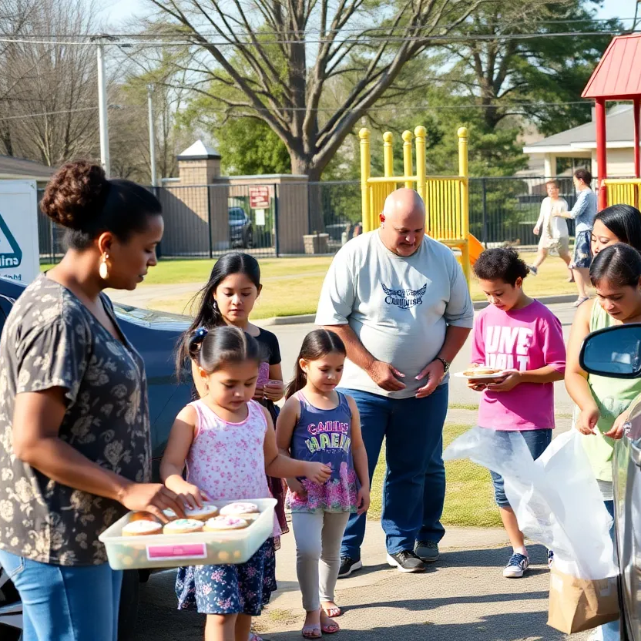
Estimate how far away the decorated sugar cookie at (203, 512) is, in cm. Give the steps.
Endpoints: (186, 517), (216, 506)
Real span ≈ 9.2 cm
Span in pixels = √((216 - 186)² + (517 - 506)²) = 32 px
Focal length ≈ 1090 px
Depth = focal length · real span / span in pixels = 1090 · 9.2 / 32 = 313.4 cm
